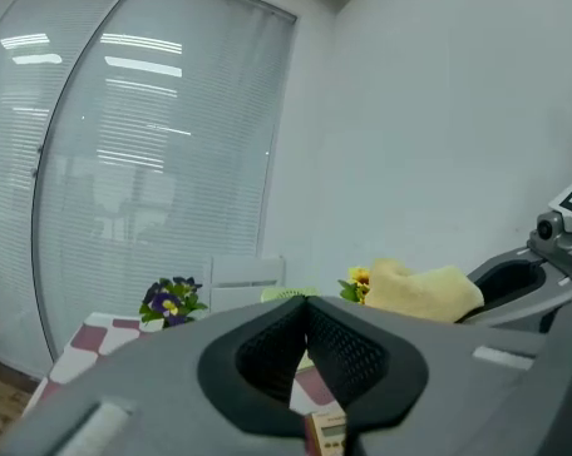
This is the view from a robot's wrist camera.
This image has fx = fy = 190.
Prompt: the spot at <262, 271> vs the spot at <469, 213>, which is further away
Response: My answer is the spot at <262, 271>.

Prompt: Which one is closer up, the spot at <226, 75> or the spot at <302, 367>?
Response: The spot at <302, 367> is the nearer one.

Prompt: Give the depth of the spot at <163, 223> relative to the camera.
Response: Roughly 72.4cm.

Prompt: Give the depth of the spot at <366, 246> relative to the camera.
Response: 65.0cm or so.

